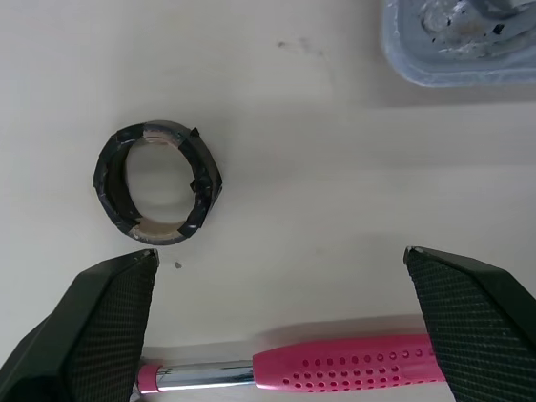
Q1. How about the black tape roll near (x=141, y=228), does it exceed 3 centimeters across? Reply YES or NO.
A1. YES

